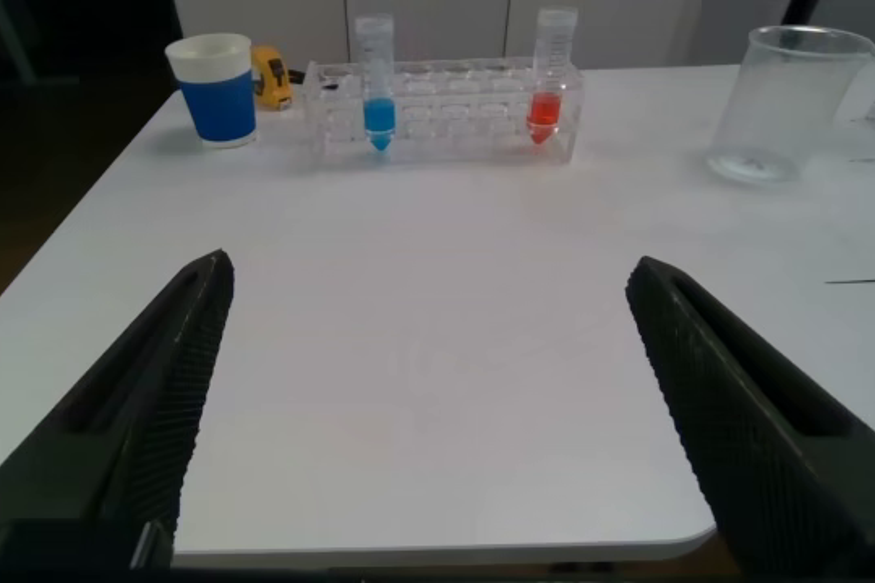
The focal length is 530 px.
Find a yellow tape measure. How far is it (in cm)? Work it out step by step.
Pixel: (273, 94)
Edge pixels: (269, 45), (273, 108)
Apparent size = sqrt((273 - 269)^2 + (108 - 45)^2) = 63 px
True size ≈ 6.8 cm
Distance from the camera = focal length * true size / apparent size = 530 * 6.8 / 63 = 57.2 cm
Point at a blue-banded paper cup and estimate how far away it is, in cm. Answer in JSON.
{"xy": [208, 57], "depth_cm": 45.9}
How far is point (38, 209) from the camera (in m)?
1.92
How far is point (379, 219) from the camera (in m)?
0.41
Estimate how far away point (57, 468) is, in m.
0.06
